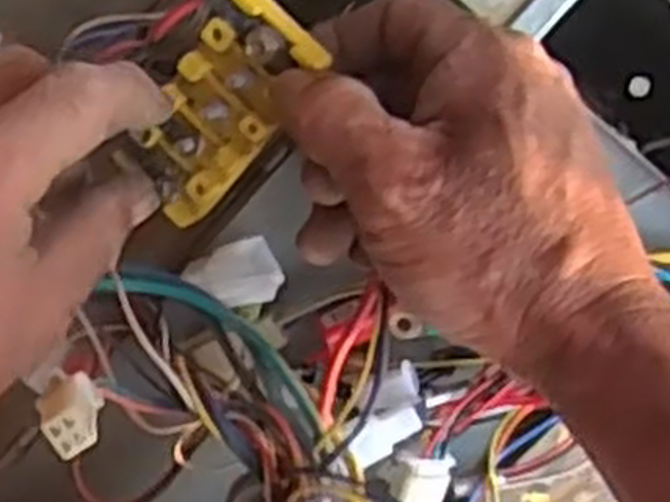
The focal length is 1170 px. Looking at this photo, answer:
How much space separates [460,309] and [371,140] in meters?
0.051

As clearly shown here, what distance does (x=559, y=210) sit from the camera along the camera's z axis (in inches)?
12.40

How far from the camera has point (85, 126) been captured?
320 millimetres

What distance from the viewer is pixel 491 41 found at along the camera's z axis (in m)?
0.331

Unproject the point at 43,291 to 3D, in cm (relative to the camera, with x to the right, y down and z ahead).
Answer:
(-8.2, 1.1, 32.5)

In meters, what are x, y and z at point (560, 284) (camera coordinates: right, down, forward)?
(0.057, 0.008, 0.311)

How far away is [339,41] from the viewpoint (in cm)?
36.5

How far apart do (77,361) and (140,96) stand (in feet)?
0.338

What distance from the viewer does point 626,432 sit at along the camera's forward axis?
11.97 inches

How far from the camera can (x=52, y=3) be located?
45.3 cm

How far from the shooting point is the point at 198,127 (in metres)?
0.382

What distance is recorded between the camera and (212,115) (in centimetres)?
38.1

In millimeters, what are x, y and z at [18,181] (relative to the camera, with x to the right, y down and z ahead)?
(-86, -19, 307)

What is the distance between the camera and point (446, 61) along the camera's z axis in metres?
0.331
